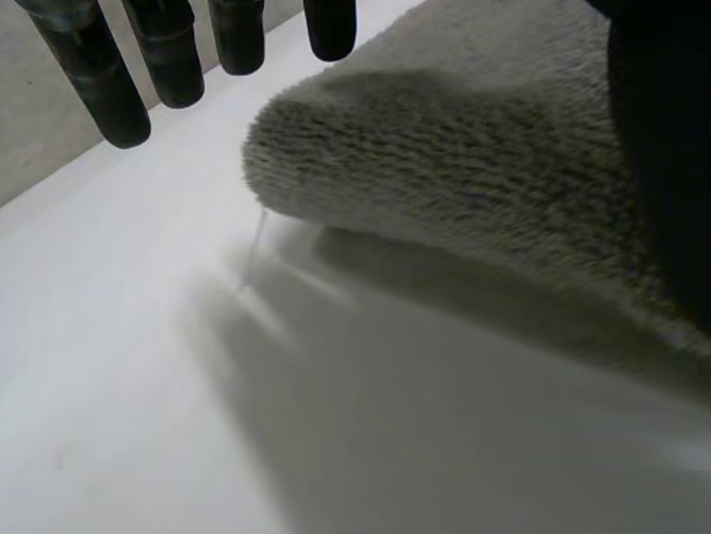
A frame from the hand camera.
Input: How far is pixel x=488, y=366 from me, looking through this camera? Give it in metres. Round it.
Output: 0.14
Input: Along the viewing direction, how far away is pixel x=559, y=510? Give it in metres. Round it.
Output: 0.11
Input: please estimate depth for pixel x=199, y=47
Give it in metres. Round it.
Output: 0.66
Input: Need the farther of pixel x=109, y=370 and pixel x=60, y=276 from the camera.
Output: pixel x=60, y=276
